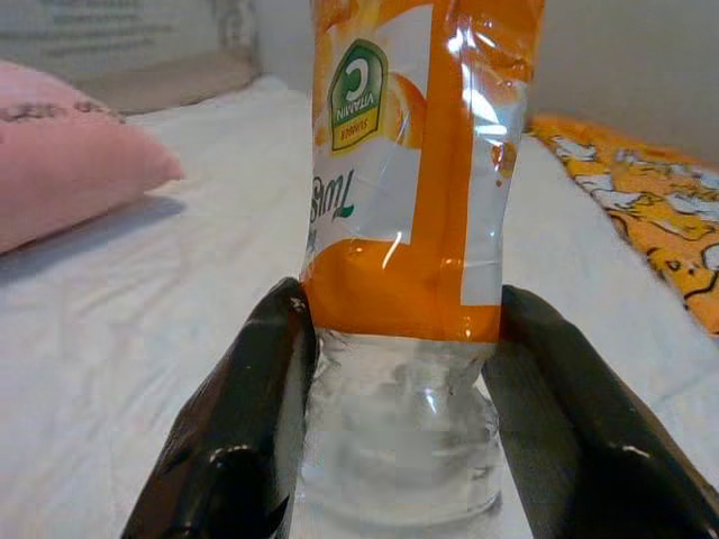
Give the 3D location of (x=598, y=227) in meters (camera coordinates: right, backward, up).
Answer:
(0.337, -0.653, 0.055)

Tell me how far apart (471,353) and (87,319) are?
30.6cm

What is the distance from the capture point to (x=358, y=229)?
0.079m

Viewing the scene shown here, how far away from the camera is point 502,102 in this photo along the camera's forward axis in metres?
0.080

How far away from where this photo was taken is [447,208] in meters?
0.077

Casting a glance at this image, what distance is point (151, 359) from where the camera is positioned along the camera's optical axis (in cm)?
29.0

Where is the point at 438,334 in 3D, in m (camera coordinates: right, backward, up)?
(0.013, -0.076, -0.011)

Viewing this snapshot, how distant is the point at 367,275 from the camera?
0.078 metres

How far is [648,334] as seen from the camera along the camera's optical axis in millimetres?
440

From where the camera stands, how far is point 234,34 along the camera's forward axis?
42.44 inches

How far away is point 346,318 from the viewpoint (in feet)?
0.261

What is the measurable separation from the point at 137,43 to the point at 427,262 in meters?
0.904

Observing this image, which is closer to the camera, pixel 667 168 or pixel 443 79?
pixel 443 79

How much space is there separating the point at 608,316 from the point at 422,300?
44.8 cm

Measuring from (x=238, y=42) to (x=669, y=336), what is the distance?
1068 millimetres

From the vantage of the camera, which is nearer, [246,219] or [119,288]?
[119,288]

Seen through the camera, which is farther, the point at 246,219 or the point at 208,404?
the point at 246,219

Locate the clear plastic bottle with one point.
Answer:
[409,225]
